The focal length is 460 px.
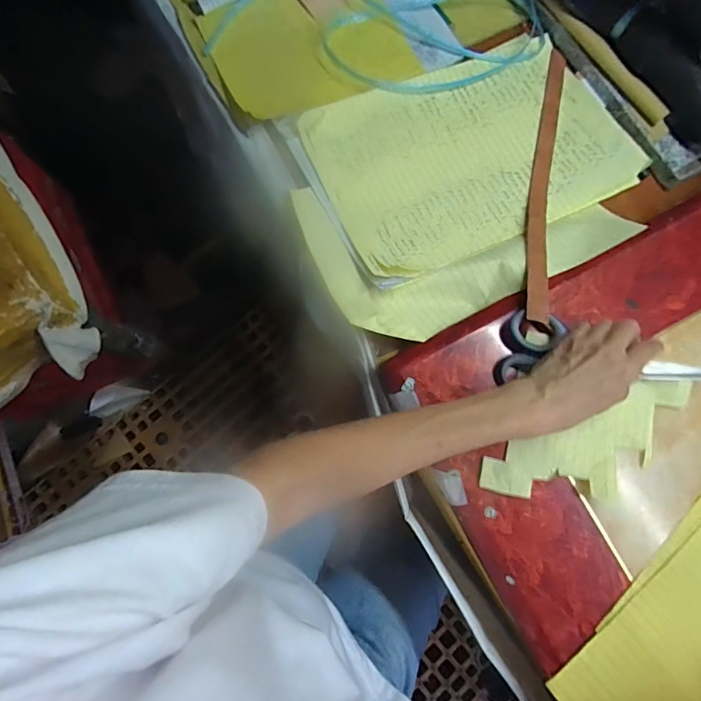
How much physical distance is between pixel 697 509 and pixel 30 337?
723 millimetres

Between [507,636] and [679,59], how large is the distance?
2.022 feet

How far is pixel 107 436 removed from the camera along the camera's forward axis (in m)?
1.06

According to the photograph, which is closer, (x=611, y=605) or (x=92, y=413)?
(x=611, y=605)

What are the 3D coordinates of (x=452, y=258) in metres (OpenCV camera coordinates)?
(0.105, -0.096, 0.473)

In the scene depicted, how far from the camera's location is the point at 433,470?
429 millimetres

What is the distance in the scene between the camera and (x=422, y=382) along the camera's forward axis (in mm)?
435

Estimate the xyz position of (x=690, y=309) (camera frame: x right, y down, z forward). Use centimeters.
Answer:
(33.6, -4.1, 45.3)

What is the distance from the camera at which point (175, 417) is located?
108.8 centimetres

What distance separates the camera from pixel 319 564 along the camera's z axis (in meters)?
0.50

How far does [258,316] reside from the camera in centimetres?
111.9

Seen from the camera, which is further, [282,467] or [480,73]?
[480,73]

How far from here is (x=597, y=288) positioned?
1.488 feet

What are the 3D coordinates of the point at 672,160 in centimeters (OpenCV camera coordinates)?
(35.7, -21.0, 50.8)

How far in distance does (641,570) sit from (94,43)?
1654mm

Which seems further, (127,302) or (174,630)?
(127,302)

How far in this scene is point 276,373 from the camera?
110.9cm

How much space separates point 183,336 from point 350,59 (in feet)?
2.58

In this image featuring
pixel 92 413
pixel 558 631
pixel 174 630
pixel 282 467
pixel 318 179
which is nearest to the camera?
pixel 174 630

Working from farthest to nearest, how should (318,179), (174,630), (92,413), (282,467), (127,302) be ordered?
(127,302) > (92,413) > (318,179) > (282,467) > (174,630)

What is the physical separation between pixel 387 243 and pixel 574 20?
348 millimetres

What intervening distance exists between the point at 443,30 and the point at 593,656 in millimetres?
670

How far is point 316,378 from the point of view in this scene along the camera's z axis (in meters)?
1.09
